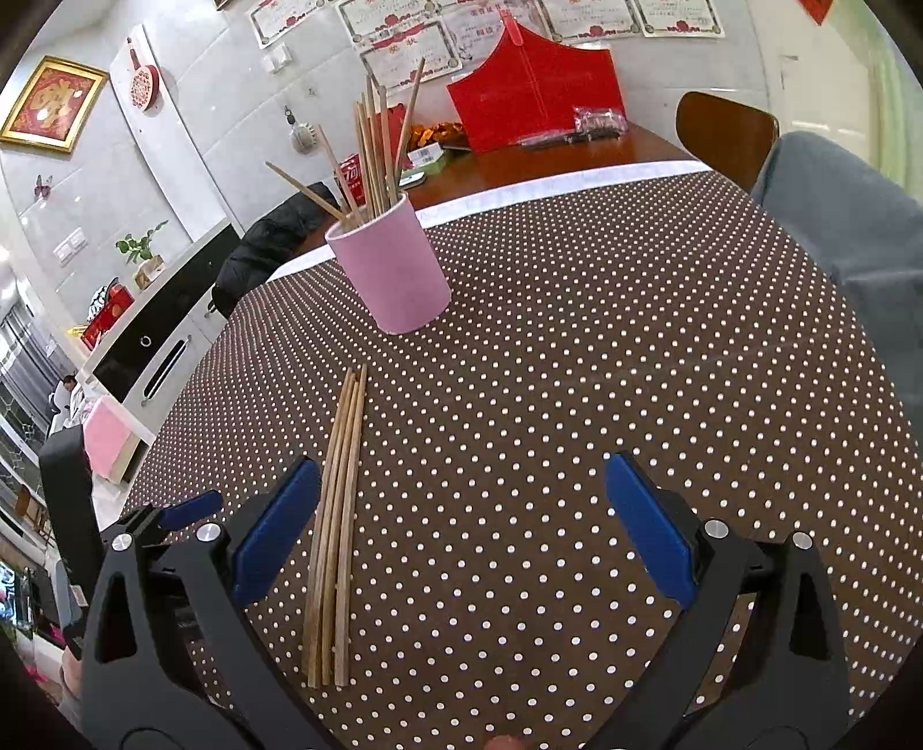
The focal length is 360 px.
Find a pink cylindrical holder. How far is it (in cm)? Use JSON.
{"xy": [389, 261], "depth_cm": 28.2}
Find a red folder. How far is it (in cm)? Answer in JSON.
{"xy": [526, 89], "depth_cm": 65.2}
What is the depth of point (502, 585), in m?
0.148
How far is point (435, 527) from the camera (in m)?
0.184
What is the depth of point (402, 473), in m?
0.219
